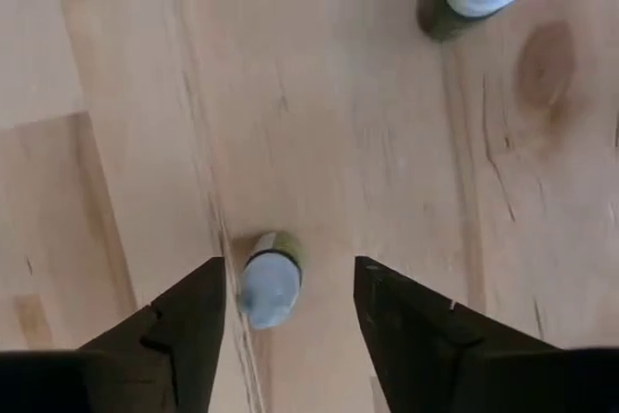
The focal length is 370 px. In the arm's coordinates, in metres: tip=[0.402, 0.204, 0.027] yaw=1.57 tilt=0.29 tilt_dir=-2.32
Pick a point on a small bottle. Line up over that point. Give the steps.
Small bottle: at (271, 275)
Going straight down, the gripper lands at: (295, 266)
Error right in the image ≈ -0.006 m
Error up in the image ≈ -0.002 m
Image right, in the arm's axes = (cos(yaw), sin(yaw)) = (cos(1.57), sin(1.57)) = (0.001, 1.000)
Image up, in the arm's axes = (-sin(yaw), cos(yaw)) = (-1.000, 0.001)
Move = error right × image right + error up × image up = -0.006 × (0.001, 1.000) + (-0.002) × (-1.000, 0.001) = (0.002, -0.006) m
Target = tip + move = (0.402, 0.204) + (0.002, -0.006) = (0.404, 0.198) m
Distance to move = √(0.002² + (-0.006)²) = 0.006 m
Lined up already (within 0.02 m)? 0.006 < 0.02, so yes
